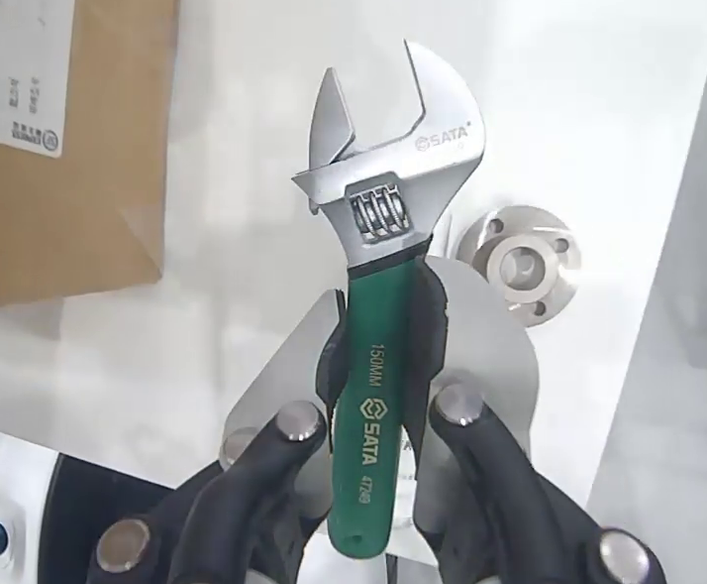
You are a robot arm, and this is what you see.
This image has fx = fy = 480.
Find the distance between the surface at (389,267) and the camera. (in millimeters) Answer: 121 mm
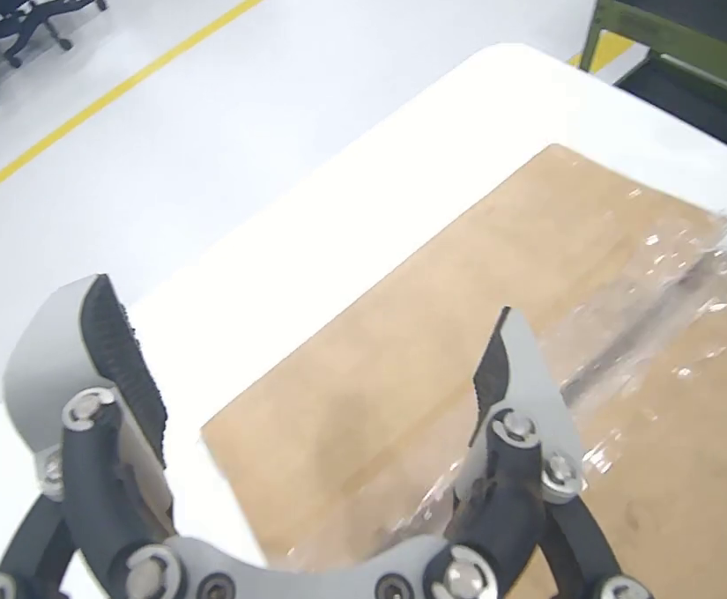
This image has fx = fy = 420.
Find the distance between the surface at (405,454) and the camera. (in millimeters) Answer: 233 mm
